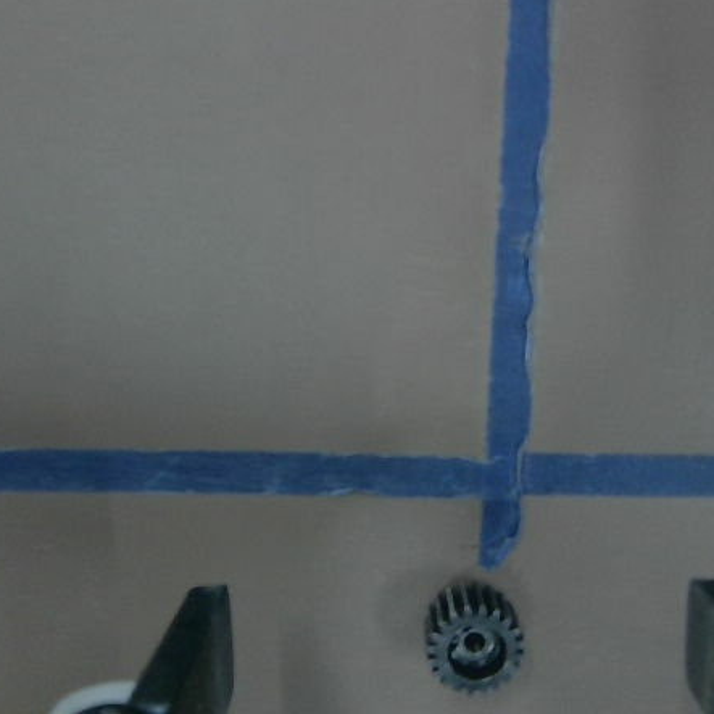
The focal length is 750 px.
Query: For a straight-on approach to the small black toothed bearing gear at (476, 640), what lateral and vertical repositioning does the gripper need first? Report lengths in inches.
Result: right: 0.2, then down: 0.6
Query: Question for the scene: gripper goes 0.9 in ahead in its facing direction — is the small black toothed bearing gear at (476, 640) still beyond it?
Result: No.
